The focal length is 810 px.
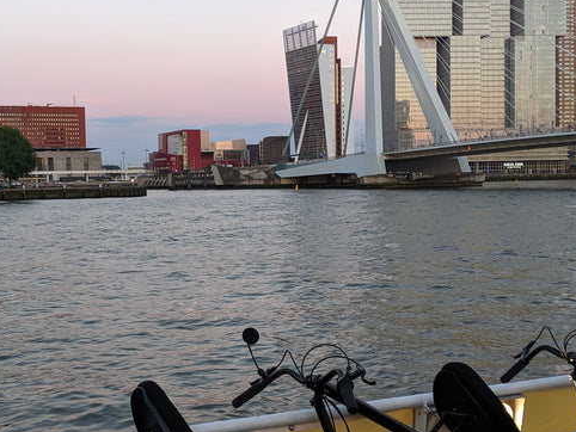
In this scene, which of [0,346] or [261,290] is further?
[261,290]

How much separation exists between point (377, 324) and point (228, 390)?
444 cm

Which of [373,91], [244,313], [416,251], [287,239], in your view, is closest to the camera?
[244,313]

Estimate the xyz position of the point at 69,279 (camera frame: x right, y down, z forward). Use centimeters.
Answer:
(-540, 159, 1971)

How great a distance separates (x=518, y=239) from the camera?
1067 inches

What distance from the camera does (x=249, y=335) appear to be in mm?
2428

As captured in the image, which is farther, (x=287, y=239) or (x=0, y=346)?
(x=287, y=239)

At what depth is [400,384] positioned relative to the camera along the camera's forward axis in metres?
9.52

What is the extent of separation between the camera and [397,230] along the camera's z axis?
104 ft

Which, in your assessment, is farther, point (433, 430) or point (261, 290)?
point (261, 290)

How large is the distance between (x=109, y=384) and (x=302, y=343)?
3.19 meters

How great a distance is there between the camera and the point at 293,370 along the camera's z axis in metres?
2.42

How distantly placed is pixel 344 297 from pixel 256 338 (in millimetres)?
13711

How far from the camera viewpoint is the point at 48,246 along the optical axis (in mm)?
29276

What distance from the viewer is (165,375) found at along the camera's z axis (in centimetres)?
1020

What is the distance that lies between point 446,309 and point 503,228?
57.4 feet

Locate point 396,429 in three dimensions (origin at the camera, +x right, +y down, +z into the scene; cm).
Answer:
(31, 62, 239)

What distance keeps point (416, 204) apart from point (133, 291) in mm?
33826

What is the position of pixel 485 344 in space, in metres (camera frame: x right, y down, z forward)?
(2.75, 1.81, 11.64)

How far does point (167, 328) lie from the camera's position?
43.6 ft

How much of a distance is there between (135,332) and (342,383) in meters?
11.1

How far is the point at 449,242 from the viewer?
2653 cm

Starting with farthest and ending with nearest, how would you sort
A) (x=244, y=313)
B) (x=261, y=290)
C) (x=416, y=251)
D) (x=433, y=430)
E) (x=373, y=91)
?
1. (x=373, y=91)
2. (x=416, y=251)
3. (x=261, y=290)
4. (x=244, y=313)
5. (x=433, y=430)
